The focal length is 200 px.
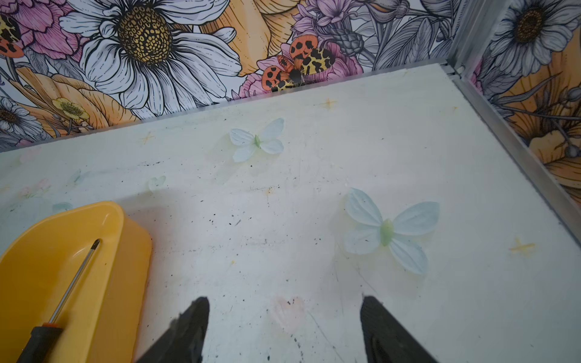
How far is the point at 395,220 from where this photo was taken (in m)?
0.24

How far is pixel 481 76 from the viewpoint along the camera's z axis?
1.228ft

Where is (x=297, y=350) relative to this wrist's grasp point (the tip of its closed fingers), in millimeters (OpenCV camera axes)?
(12, 97, 103)

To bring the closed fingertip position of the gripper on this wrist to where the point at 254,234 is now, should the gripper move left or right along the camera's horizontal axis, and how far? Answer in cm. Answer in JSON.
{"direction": "left", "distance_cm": 4.0}

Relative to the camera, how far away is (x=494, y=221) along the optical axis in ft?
0.72

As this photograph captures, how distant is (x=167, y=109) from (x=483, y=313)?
0.63m

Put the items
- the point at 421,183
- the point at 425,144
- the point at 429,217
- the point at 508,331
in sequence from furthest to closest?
the point at 425,144 → the point at 421,183 → the point at 429,217 → the point at 508,331

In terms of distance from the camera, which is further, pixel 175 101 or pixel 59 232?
pixel 175 101

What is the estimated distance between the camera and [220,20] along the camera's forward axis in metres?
0.35

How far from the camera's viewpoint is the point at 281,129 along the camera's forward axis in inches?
13.90

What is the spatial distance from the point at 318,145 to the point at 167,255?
26.1cm

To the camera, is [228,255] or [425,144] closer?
[228,255]

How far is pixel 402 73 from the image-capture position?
36.0 cm

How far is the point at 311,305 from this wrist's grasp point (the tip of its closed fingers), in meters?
0.14

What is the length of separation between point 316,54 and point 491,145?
1.036 ft

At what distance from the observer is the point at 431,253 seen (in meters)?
0.22

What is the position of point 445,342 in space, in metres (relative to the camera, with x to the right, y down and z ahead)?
(0.141, 0.127, 0.179)

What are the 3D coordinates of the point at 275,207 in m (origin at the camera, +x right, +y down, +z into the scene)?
(-0.014, 0.025, 0.280)

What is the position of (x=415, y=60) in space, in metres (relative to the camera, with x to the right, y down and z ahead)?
(0.265, -0.245, 0.415)

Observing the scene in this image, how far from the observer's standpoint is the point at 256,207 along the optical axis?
28.7cm

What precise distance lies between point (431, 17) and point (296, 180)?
14.53 inches

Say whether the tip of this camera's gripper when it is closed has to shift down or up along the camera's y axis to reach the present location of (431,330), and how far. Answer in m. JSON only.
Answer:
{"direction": "down", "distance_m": 0.070}

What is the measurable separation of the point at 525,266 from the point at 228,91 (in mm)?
528

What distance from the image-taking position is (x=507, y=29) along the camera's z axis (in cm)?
32.5

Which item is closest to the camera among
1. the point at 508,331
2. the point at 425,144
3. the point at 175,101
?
the point at 508,331

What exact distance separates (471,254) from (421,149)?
13.5 cm

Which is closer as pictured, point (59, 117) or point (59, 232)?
point (59, 232)
